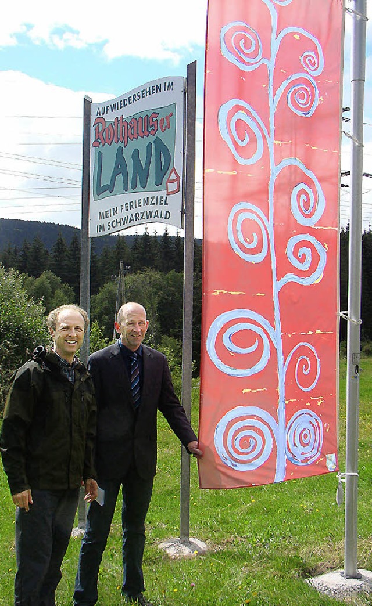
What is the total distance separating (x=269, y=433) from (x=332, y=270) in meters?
1.26

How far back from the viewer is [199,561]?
4.41 m

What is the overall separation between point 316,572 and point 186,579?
916mm

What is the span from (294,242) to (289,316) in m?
0.53

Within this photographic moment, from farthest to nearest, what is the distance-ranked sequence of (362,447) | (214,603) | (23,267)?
(23,267) → (362,447) → (214,603)

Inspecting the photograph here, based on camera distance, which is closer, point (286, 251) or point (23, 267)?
point (286, 251)

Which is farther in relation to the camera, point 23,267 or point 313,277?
point 23,267

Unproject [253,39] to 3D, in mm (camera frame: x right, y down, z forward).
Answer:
(470, -1832, 4125)

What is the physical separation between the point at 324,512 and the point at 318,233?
10.3 ft

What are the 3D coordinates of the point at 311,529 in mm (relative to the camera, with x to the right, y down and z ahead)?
(1124, 2022, 5312)

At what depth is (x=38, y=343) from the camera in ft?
68.8

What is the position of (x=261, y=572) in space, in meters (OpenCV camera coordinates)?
(0.53, 1.89, 4.16)

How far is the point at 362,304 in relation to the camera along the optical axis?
59.2 meters

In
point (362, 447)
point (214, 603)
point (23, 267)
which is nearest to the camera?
point (214, 603)

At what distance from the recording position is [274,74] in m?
4.19

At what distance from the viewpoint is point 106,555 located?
15.4 feet

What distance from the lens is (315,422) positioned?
4.22 metres

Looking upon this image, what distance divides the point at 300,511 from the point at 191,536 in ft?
4.67

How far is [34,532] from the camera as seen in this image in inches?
121

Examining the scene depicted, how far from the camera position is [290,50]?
4.23 metres

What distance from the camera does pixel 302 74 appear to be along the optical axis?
4273mm

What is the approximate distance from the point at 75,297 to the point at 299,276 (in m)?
66.6

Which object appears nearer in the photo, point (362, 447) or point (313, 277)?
point (313, 277)
